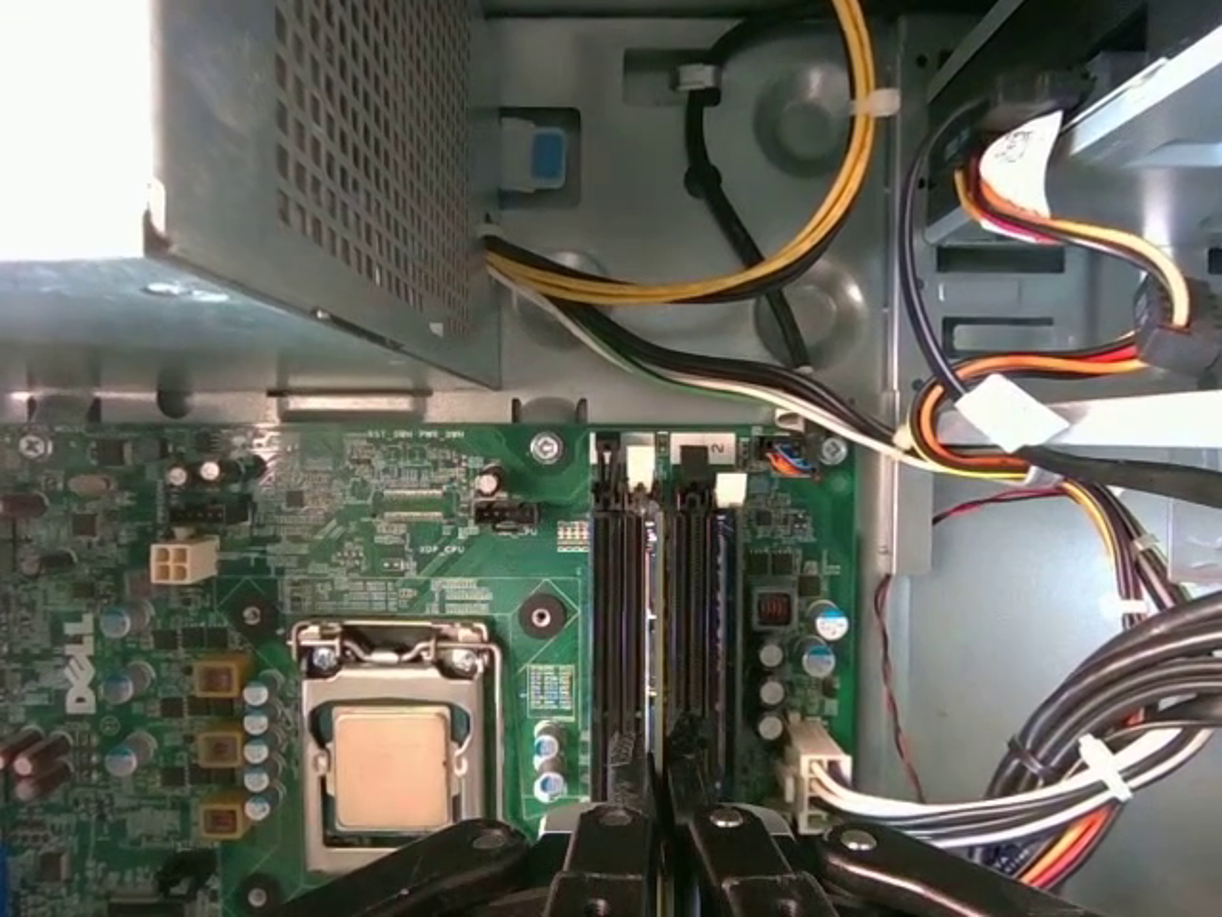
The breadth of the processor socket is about 0.030 metres.
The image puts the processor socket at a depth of 0.190 metres.
